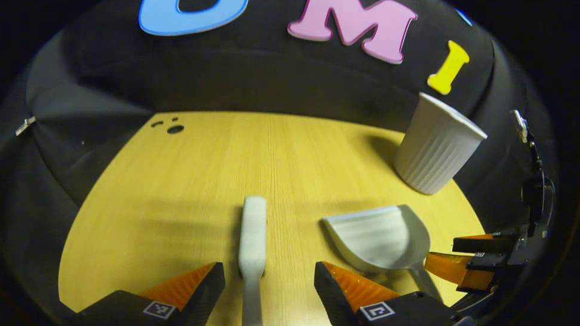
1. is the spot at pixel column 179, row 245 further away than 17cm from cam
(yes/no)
Yes
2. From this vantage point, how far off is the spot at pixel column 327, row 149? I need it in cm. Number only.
51.8
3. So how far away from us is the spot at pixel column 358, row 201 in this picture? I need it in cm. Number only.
37.8
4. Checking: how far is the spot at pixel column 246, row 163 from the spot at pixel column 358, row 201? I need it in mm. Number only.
267
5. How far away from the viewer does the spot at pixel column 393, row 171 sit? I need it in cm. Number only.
48.6
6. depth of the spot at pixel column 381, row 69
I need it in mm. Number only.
489
